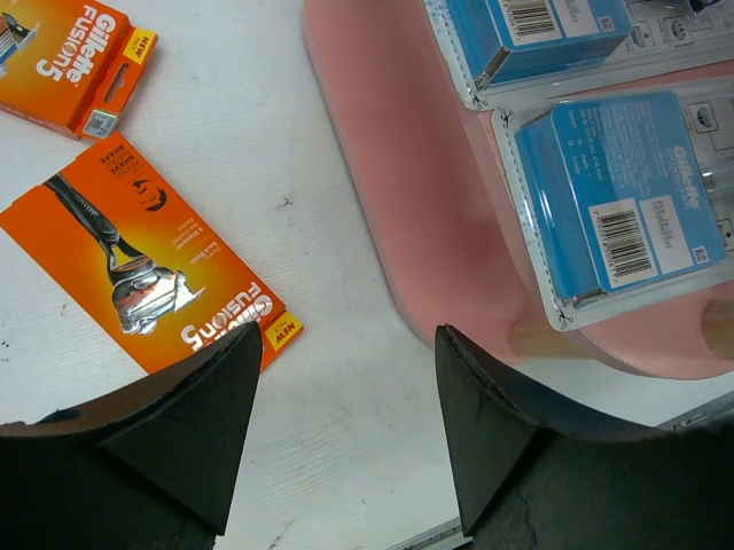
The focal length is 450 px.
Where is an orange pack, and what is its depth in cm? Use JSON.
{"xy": [116, 235], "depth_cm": 31.1}
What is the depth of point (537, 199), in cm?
19.3
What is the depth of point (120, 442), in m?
0.06
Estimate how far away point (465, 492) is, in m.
0.11
